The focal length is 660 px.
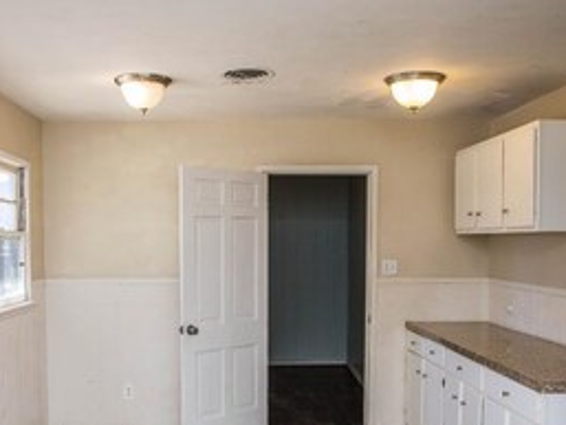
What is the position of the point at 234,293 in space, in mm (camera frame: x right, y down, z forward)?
(-364, 605, 4765)

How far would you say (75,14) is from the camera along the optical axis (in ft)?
9.14

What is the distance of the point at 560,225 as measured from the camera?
3.87 m

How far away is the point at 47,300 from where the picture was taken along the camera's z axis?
4876mm

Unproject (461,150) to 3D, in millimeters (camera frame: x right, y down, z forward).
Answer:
(1282, -422, 5070)

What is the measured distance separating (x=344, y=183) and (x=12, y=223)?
4597mm

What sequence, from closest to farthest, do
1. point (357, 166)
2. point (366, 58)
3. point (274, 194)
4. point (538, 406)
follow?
point (538, 406), point (366, 58), point (357, 166), point (274, 194)

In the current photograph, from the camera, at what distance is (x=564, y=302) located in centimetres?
403

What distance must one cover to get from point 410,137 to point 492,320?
1.50m

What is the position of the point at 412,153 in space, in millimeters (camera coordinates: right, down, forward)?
(960, -422, 5202)

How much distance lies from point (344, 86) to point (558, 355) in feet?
6.36

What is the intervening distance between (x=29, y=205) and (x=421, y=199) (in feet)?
9.51

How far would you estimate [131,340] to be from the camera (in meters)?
4.94

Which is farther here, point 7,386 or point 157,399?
point 157,399

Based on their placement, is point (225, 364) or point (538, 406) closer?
point (538, 406)

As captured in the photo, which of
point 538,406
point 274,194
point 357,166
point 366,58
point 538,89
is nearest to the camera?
point 538,406

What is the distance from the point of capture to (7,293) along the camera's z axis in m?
4.32

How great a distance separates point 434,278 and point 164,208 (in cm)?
214

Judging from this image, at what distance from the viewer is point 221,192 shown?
4.68m

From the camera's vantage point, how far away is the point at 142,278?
4.98 metres

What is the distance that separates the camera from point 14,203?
447 cm

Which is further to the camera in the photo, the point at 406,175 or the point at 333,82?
the point at 406,175

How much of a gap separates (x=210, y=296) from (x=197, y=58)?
5.78ft
